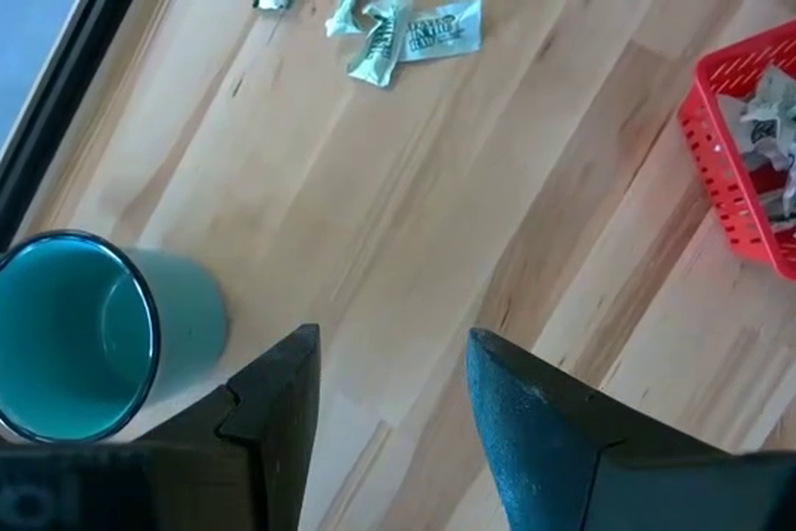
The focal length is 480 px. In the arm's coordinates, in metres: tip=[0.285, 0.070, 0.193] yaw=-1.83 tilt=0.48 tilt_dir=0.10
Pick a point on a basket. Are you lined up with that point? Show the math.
Basket: pixel (787, 46)
Spot straight below the gripper: (432, 330)
Offset right in the picture ≈ 0.176 m
Offset up in the picture ≈ 0.139 m
Picture right, in the arm's axes = (cos(yaw), sin(yaw)) = (cos(-1.83), sin(-1.83)) = (-0.256, -0.967)
Picture up, in the arm's axes = (-sin(yaw), cos(yaw)) = (0.967, -0.256)
Move = offset right · picture right + offset up · picture up = 0.176 · (-0.256, -0.967) + 0.139 · (0.967, -0.256) = (0.089, -0.206) m
Target = tip + move = (0.285, 0.070) + (0.089, -0.206) = (0.374, -0.136) m
Distance to move = √(0.089² + (-0.206)²) = 0.224 m
Lined up (within 0.02 m)? 0.224 ≥ 0.02, so no
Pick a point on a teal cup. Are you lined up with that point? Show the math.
Teal cup: pixel (96, 334)
Spot straight below the gripper: (432, 330)
Offset right in the picture ≈ -0.226 m
Offset up in the picture ≈ -0.001 m
Picture right, in the arm's axes = (cos(yaw), sin(yaw)) = (cos(-1.83), sin(-1.83)) = (-0.256, -0.967)
Picture up, in the arm's axes = (-sin(yaw), cos(yaw)) = (0.967, -0.256)
Move = offset right · picture right + offset up · picture up = -0.226 · (-0.256, -0.967) + (-0.001) · (0.967, -0.256) = (0.057, 0.219) m
Target = tip + move = (0.285, 0.070) + (0.057, 0.219) = (0.342, 0.289) m
Distance to move = √(0.057² + 0.219²) = 0.226 m
Lined up (within 0.02 m)? 0.226 ≥ 0.02, so no
